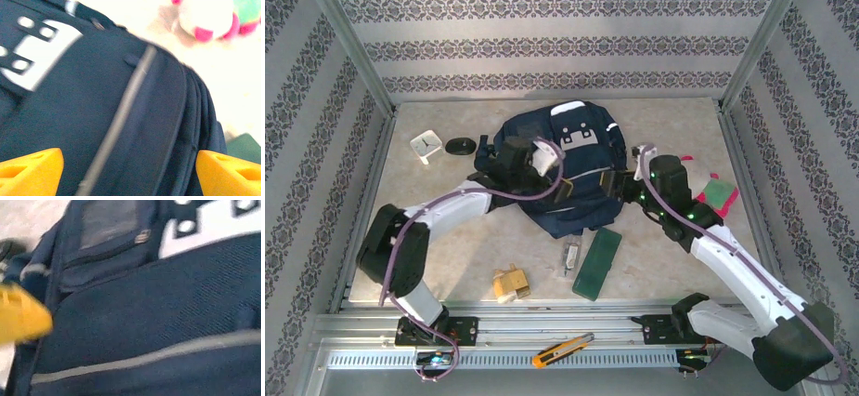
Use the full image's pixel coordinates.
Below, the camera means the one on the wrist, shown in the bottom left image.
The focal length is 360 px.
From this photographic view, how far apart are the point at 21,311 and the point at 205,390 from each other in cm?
13.4

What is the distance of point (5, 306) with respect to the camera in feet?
0.80

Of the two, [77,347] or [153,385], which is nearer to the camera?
[153,385]

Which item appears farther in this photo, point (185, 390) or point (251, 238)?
point (251, 238)

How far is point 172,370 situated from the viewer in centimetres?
24.8

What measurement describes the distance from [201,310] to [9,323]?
0.14 meters

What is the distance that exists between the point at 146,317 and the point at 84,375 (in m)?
0.07

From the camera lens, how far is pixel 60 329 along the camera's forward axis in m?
0.34

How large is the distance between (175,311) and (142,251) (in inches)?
3.94

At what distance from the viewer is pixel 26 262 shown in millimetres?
489

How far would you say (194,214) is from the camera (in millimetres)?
361

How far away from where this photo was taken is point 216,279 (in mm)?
286

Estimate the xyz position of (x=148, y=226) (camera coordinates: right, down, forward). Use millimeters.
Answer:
(19, -76, 391)

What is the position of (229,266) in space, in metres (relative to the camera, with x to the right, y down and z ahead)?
(0.077, -0.024, 0.285)

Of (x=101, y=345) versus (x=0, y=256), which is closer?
(x=101, y=345)

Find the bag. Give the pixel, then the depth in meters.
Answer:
[209, 309], 0.272 meters

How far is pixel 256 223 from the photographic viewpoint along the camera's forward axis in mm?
304

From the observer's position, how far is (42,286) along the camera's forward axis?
436 millimetres
